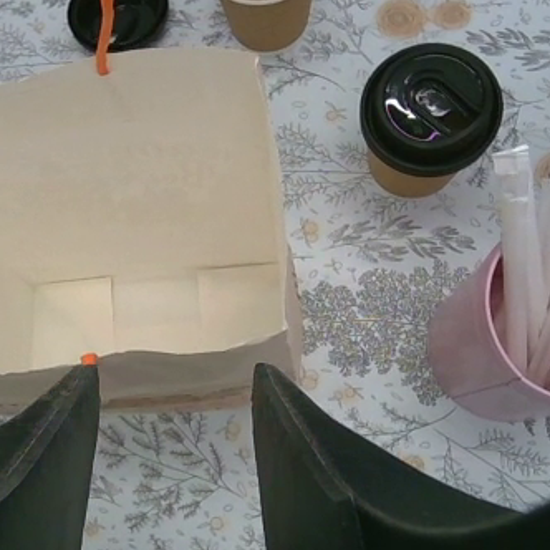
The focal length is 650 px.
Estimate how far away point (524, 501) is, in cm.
44.3
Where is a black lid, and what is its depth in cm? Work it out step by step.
Location: (431, 106)
Opposite edges: (360, 110), (501, 110)
Size in the image = 501 - 360 = 141 px
True size ≈ 8.6 cm
Depth = focal length · true size / size in the image = 650 · 8.6 / 141 = 39.6 cm
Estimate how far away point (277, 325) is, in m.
0.50
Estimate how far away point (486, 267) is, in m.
0.34
